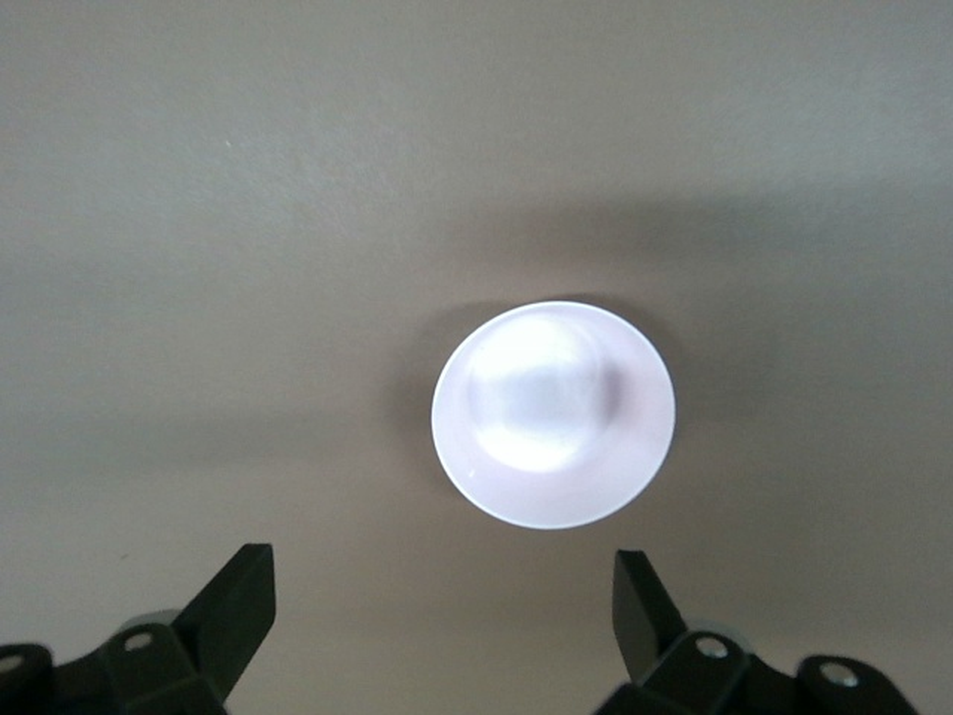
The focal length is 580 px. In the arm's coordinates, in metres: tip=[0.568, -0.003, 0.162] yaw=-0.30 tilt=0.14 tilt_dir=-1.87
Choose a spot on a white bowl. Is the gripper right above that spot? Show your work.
White bowl: at (554, 413)
Where the gripper would land: (461, 418)
Error right in the image: about 0.051 m
Error up in the image: about -0.002 m
Image right, in the arm's axes = (cos(yaw), sin(yaw)) = (cos(-0.30), sin(-0.30)) = (0.955, -0.296)
Image up, in the arm's axes = (-sin(yaw), cos(yaw)) = (0.296, 0.955)
Move = error right * image right + error up * image up = 0.051 * (0.955, -0.296) + (-0.002) * (0.296, 0.955) = (0.048, -0.017) m
Goal = tip + move = (0.568, -0.003) + (0.048, -0.017) = (0.616, -0.020) m
Distance to move = sqrt(0.048^2 + (-0.017)^2) = 0.051 m
Lined up (within 0.02 m)? 0.051 >= 0.02, so no
